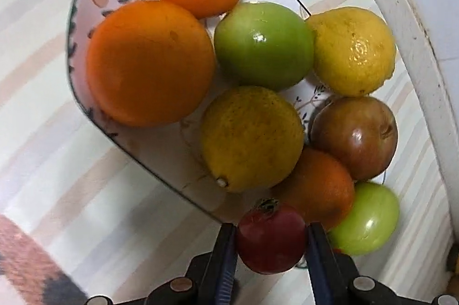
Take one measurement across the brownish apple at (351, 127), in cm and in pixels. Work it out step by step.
Physical size: about 6.1 cm
Edges: (326, 106), (391, 160)
Size in pixels = sqrt((391 - 326)^2 + (160 - 106)^2) = 85 px
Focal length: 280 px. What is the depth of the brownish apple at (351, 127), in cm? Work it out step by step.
Depth = focal length * physical size / size in pixels = 280 * 6.1 / 85 = 20.1 cm
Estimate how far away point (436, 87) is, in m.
0.32
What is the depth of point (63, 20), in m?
0.12
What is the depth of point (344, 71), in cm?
16.7
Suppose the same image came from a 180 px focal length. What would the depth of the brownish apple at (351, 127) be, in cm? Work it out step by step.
Depth = focal length * physical size / size in pixels = 180 * 6.1 / 85 = 12.9 cm
